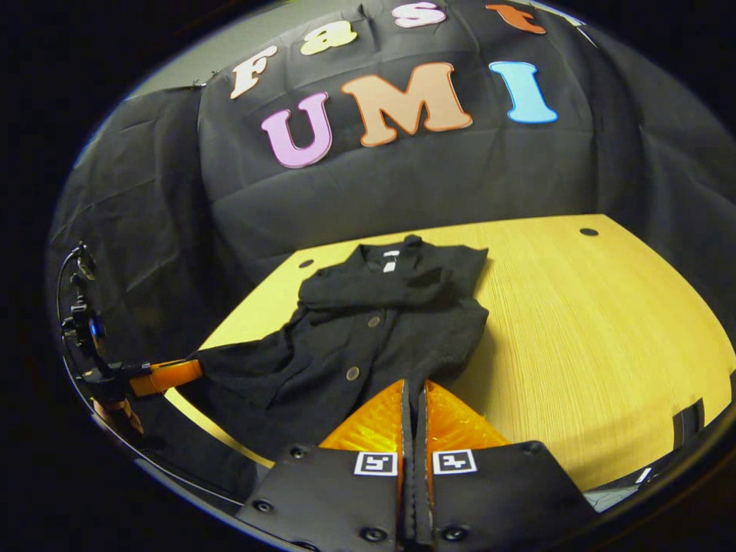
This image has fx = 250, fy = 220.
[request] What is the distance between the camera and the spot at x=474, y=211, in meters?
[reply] 0.724 m, roughly.
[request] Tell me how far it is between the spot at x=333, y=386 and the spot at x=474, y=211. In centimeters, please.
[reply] Straight line: 69.4 cm.
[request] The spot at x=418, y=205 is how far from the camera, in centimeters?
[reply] 77.3 cm from the camera.
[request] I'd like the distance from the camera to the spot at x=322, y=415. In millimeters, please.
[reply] 256 mm from the camera.
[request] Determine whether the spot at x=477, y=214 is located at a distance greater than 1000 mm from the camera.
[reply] No
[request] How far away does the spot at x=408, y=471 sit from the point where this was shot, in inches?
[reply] I'd estimate 2.4 in.
